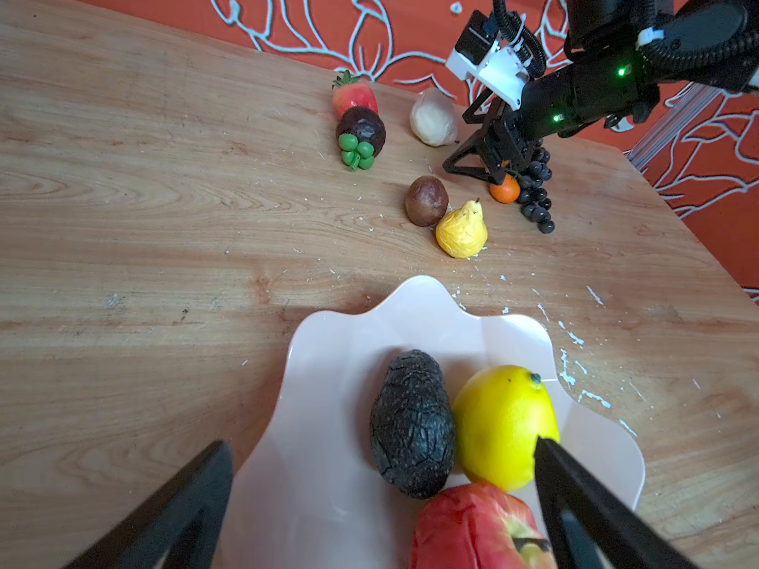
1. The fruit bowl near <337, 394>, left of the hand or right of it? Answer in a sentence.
With the gripper as reference, the fruit bowl near <337, 394> sits to the left.
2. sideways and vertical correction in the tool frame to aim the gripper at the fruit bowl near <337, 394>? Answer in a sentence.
Aligning the claw with the fruit bowl near <337, 394> in the end effector's frame takes 2.8 cm to the left and 8.0 cm down.
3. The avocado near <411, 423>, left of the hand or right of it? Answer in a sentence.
With the gripper as reference, the avocado near <411, 423> sits to the right.
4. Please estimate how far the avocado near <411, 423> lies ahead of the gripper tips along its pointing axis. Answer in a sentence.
The along-axis distance from the fingertips to the avocado near <411, 423> works out to 7.0 cm.
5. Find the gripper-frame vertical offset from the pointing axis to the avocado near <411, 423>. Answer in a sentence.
In the gripper's own frame, the vertical correction needed to align with the avocado near <411, 423> is 7.1 cm down.
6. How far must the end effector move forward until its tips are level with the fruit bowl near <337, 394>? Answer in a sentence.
To be level with the fruit bowl near <337, 394>, the gripper must still advance 10.1 cm.
